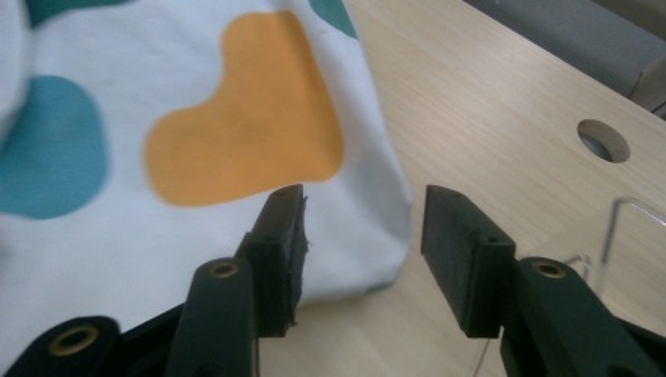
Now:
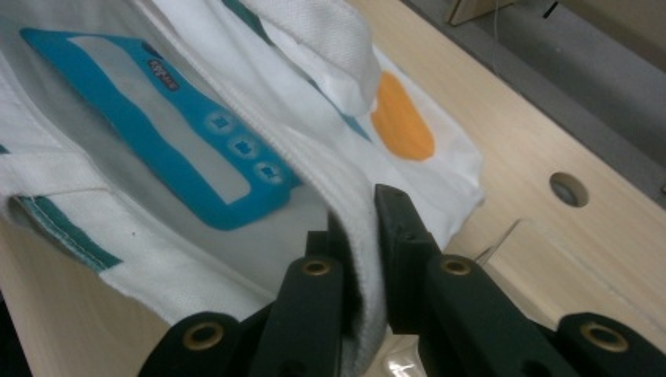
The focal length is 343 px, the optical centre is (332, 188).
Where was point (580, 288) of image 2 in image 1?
[663, 275]
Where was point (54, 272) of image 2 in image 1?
out of view
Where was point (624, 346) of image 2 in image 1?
on the gripper
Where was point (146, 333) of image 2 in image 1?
out of view
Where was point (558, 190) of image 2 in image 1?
[593, 145]
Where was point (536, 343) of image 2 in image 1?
on the gripper
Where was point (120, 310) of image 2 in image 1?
out of view
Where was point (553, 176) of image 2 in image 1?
[579, 126]
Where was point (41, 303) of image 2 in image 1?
out of view
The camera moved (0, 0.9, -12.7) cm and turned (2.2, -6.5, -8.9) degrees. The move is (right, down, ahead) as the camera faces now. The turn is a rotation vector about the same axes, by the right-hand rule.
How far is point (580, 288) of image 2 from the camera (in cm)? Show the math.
Same point in image 1: (663, 275)
Lens distortion: small
Corrected for the turn = (663, 275) rotated by (-2.2, 6.5, 8.9) degrees = (731, 362)
Disparity in x = 731 − 580 = 151 px
Pixels from centre = 731 − 332 = 399 px
Depth = (focal length × move right − pixels from centre × move ahead) ÷ disparity = (343 × 0 − 399 × (-12.7)) ÷ 151 = (0 − (-5067.3)) ÷ 151 = 5067.3 ÷ 151 = 33.6 cm
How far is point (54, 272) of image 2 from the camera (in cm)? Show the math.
Same point in image 1: out of view, so can't triangulate
Depth by eye ≈ 27.8 cm
